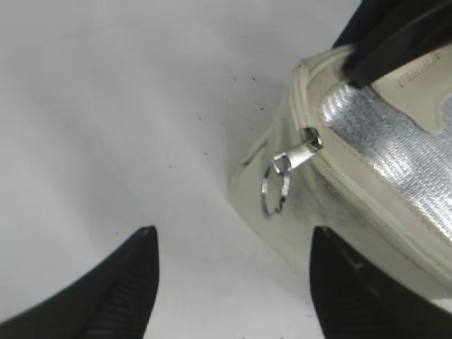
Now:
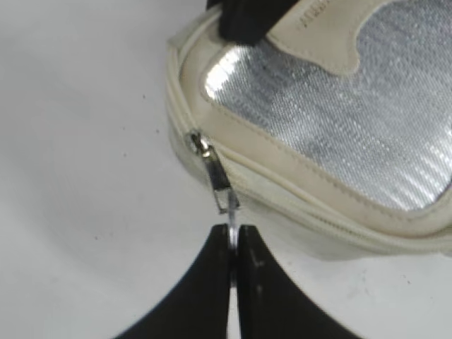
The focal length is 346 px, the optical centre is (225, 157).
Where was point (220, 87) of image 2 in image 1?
[332, 112]
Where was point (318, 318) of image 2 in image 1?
on the gripper
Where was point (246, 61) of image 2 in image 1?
[353, 99]
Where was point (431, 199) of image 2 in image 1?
out of view
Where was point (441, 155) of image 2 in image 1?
out of view
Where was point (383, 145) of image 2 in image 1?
out of view
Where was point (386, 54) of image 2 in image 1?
out of view
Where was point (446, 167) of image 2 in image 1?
out of view
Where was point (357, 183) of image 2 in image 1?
[440, 225]
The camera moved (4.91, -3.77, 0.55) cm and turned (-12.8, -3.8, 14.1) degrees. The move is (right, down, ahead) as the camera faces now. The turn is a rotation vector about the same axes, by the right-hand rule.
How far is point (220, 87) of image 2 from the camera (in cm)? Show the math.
Same point in image 1: (332, 112)
Lens distortion: small
Without the rotation = (332, 112) rotated by (12.8, 3.8, -14.1) degrees = (340, -2)
Disparity in x = 340 - 220 = 120 px
Pixels from centre = 340 - 225 = 115 px
Depth = (focal length * move right - pixels from centre * move ahead) / disparity = (346 * 4.91 - 115 * 0.55) / 120 = (1698.86 - 63.25) / 120 = 1635.61 / 120 = 13.6 cm
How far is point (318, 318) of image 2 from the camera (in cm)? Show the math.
Same point in image 1: it moves with the camera, so can't triangulate
Depth: about 6.8 cm
